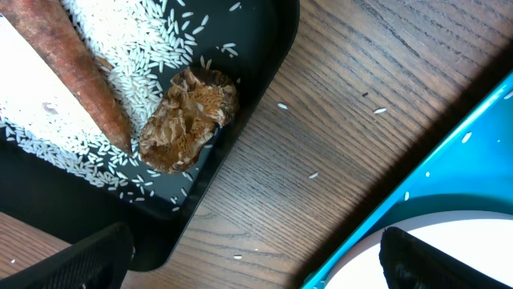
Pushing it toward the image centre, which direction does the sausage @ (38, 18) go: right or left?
Right
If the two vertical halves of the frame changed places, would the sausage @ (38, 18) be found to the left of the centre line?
No
